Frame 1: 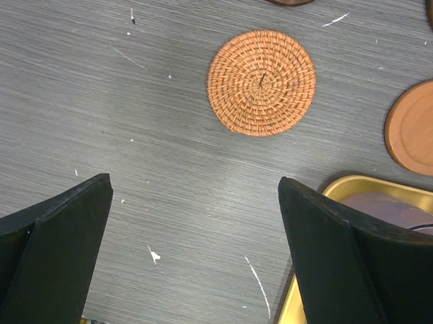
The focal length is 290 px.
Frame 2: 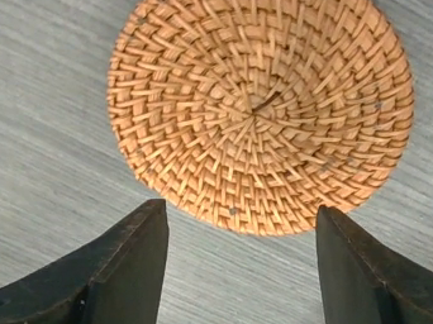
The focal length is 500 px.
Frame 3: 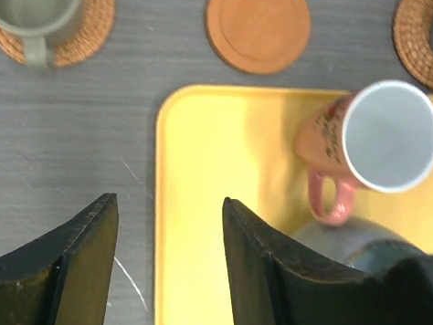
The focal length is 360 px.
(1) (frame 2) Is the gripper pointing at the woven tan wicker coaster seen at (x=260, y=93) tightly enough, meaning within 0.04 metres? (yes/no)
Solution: Yes.
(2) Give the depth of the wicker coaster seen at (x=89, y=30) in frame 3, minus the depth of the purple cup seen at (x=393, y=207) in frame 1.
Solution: 0.048 metres.
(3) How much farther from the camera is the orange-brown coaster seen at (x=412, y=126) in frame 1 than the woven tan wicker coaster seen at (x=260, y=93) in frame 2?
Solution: 0.108 metres.
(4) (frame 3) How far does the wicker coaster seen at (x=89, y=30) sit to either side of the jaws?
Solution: Left by 0.063 metres.
